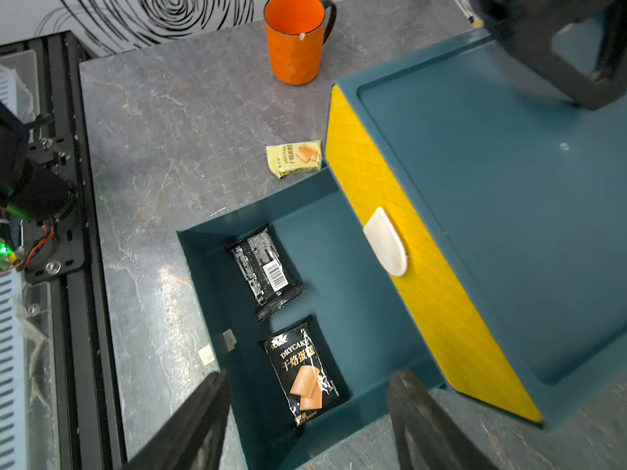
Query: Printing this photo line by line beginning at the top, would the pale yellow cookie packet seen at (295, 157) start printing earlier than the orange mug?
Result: no
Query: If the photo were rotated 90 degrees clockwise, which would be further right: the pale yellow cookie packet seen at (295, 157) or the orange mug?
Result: the orange mug
